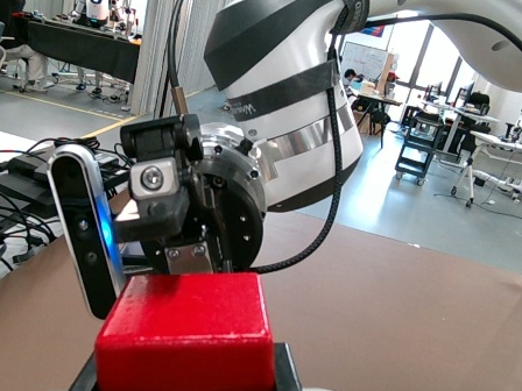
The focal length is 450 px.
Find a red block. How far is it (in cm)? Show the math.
Position in the image: (185, 358)
Edge pixels: (97, 375), (272, 370)
Span in the image = √((272 − 97)² + (375 − 370)²) = 175 px
Actual span ≈ 5.0 cm
Distance = focal length × actual span ÷ span in the image = 450 × 5.0 ÷ 175 = 12.9 cm
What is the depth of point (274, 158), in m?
0.359
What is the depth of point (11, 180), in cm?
109.2
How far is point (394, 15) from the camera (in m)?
0.384
